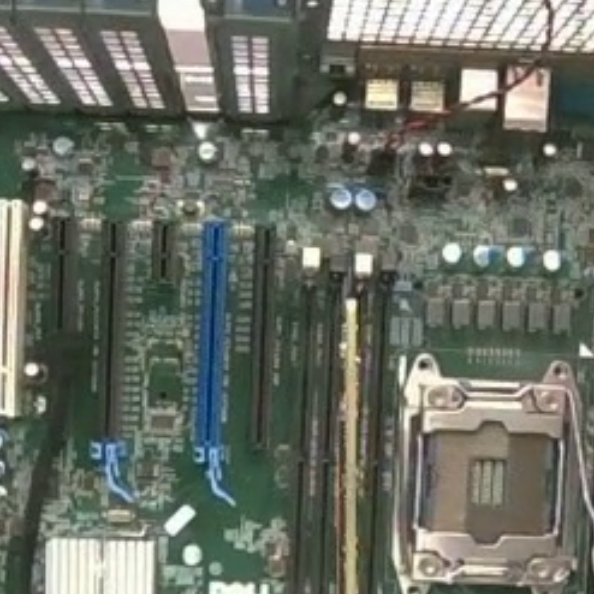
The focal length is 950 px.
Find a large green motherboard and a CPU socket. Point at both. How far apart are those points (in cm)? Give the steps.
Large green motherboard: at (191, 246), depth ≈ 38.5 cm
CPU socket: at (486, 515), depth ≈ 39.1 cm
Difference across the image ≈ 16.4 cm
Depth difference = 39.1 - 38.5 = 0.6 cm
Distance = √(difference across the image² + depth difference²) = √(16.4² + 0.6²) = 16.4 cm
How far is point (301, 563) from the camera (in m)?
0.390
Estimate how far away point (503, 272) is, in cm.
38.8
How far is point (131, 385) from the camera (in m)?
0.389
